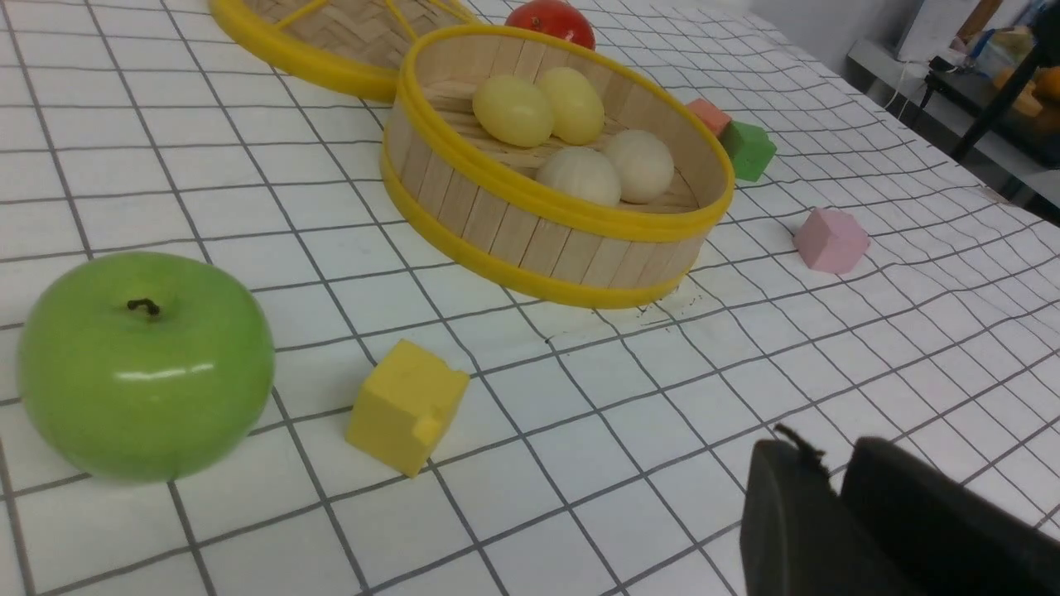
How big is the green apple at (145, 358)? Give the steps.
True span ≈ 7.7 cm
Edges: (145, 252), (145, 480)
Span in the image = 480 - 252 = 228 px
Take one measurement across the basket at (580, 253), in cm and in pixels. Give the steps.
True span ≈ 19.5 cm
Edges: (396, 97), (702, 240)
Span in the image = √((702 - 396)² + (240 - 97)²) = 338 px
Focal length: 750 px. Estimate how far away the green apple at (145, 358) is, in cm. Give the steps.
Depth = focal length × true span / span in the image = 750 × 7.7 / 228 = 25.3 cm
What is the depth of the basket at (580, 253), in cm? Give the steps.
Depth = focal length × true span / span in the image = 750 × 19.5 / 338 = 43.3 cm
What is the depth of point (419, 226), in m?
0.428
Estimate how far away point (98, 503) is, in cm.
26.0
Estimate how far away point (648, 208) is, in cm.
48.5
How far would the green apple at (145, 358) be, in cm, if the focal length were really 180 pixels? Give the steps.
Depth = focal length × true span / span in the image = 180 × 7.7 / 228 = 6.1 cm
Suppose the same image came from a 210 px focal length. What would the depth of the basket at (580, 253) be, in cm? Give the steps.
Depth = focal length × true span / span in the image = 210 × 19.5 / 338 = 12.1 cm
